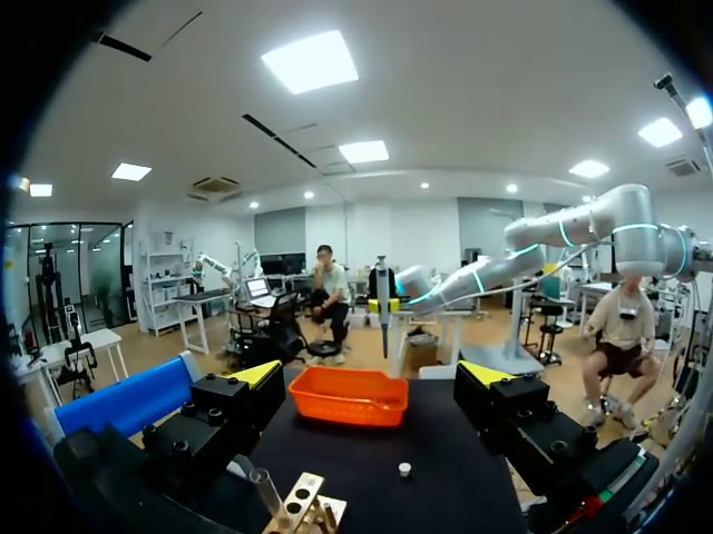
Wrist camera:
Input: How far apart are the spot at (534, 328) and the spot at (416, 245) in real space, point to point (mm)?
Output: Somewhere around 3119 millimetres.
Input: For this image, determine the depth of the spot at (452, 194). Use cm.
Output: 482 centimetres.
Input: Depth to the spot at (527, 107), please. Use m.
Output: It's roughly 1.46 metres from the lens.
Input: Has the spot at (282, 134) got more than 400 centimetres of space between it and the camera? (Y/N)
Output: N
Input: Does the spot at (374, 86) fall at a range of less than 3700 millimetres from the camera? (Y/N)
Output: Y
